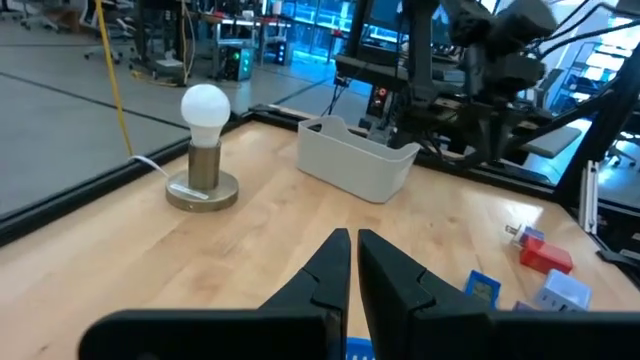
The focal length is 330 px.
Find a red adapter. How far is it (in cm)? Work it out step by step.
Position in the image: (543, 256)
Opposite edges: (541, 272), (552, 245)
Apparent span = sqrt((552 - 541)**2 + (272 - 245)**2) = 29 px
Physical span ~ 4.3 cm
Depth = focal length * physical span / apparent span = 330 * 4.3 / 29 = 48.9 cm
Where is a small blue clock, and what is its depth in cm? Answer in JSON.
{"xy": [483, 286], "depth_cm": 37.8}
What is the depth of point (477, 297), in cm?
36.4
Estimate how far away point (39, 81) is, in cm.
318.9
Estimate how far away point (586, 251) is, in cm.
53.5
